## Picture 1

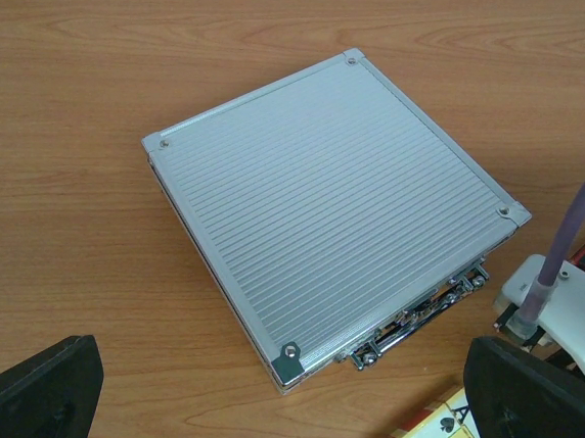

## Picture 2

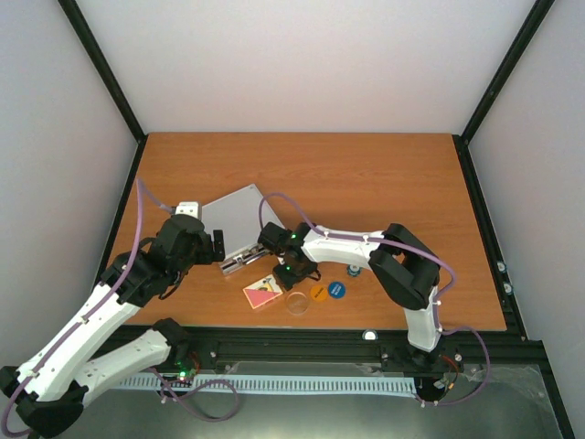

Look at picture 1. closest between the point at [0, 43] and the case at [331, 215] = case at [331, 215]
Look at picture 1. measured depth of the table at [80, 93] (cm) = 38
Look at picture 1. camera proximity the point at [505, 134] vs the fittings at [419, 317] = fittings at [419, 317]
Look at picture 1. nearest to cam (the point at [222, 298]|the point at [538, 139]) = point at [222, 298]
